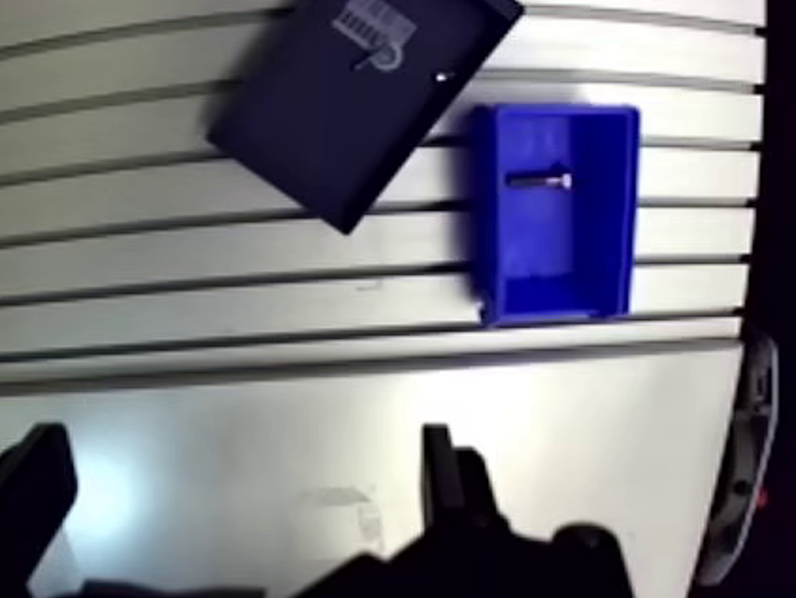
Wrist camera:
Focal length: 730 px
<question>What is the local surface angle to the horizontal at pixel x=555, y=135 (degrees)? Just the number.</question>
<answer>3</answer>
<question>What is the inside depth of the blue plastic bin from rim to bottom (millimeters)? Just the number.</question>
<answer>72</answer>
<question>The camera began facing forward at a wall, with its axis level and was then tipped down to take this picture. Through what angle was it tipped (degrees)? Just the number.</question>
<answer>72</answer>
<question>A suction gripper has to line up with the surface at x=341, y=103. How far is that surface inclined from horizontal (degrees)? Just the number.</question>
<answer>2</answer>
